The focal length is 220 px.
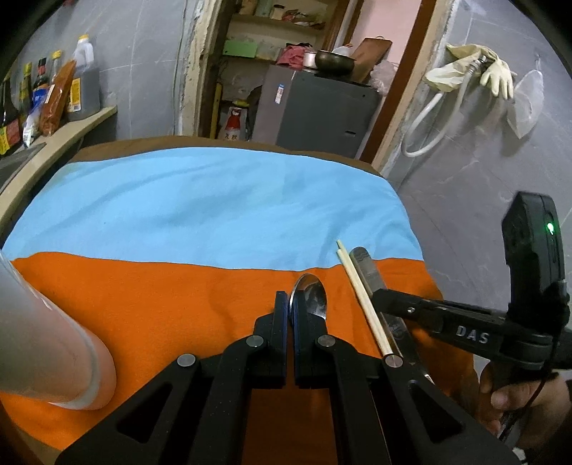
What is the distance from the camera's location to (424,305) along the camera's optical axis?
5.02 inches

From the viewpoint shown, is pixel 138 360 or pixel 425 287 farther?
pixel 425 287

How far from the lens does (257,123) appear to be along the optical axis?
1.243m

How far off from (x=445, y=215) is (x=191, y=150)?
0.783 meters

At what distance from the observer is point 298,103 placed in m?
0.852

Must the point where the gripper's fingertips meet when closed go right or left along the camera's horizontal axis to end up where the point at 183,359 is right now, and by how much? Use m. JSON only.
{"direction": "left", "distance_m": 0.037}

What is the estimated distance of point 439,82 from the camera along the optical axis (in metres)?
0.416

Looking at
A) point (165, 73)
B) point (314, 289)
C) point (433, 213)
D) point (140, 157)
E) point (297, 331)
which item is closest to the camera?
point (297, 331)

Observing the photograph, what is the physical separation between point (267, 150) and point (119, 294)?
0.735 ft

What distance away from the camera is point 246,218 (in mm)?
191

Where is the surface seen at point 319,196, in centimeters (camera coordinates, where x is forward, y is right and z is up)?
(23.5, 3.5, 4.9)

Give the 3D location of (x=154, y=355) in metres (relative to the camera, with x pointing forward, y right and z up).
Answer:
(0.101, -0.079, -0.068)

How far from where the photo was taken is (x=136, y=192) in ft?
0.536

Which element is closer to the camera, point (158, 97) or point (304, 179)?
point (304, 179)

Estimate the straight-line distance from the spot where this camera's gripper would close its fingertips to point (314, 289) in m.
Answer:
0.020

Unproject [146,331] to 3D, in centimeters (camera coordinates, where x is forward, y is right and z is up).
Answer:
(10.8, -8.8, -5.6)

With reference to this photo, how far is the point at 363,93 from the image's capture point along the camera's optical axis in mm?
873

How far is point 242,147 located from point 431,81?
2.138ft

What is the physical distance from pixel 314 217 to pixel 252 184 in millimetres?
70

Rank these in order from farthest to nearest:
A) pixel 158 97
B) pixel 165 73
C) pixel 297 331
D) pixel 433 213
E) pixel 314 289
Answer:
pixel 433 213 > pixel 158 97 > pixel 165 73 > pixel 314 289 > pixel 297 331

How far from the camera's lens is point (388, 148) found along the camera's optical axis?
724mm

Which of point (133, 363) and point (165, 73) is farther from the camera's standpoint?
point (165, 73)

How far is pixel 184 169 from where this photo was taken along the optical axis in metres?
0.195

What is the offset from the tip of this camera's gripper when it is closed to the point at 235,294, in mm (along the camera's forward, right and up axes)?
(15, -36, -2)

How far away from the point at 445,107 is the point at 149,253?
90.9cm

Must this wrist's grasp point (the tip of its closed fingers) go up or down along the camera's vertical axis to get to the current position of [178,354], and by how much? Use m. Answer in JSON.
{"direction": "down", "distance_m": 0.032}

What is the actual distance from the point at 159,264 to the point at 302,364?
12.3 cm
